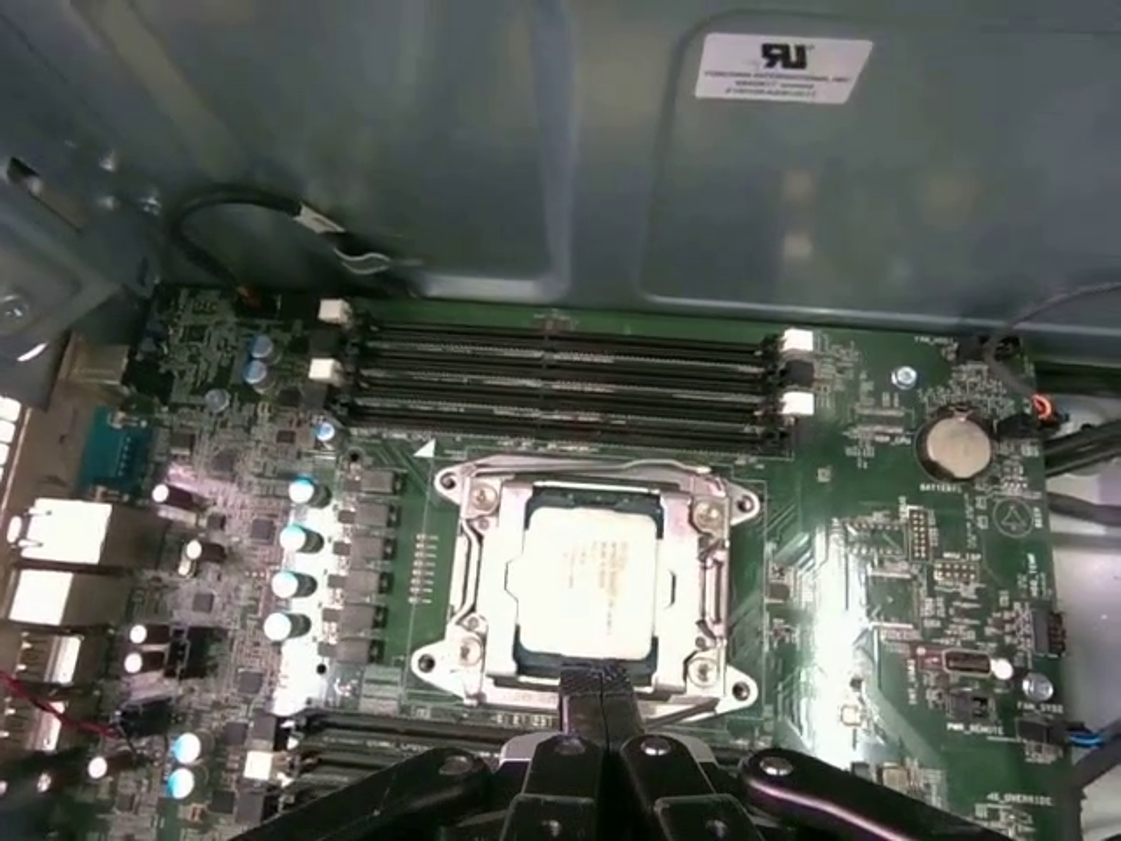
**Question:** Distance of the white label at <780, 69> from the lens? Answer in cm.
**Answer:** About 13.1 cm.

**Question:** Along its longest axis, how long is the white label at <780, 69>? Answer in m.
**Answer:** About 0.030 m.

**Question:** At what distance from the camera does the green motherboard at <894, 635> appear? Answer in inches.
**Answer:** About 8.2 in.

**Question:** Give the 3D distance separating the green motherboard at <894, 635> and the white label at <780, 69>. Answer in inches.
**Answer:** About 6.4 in.

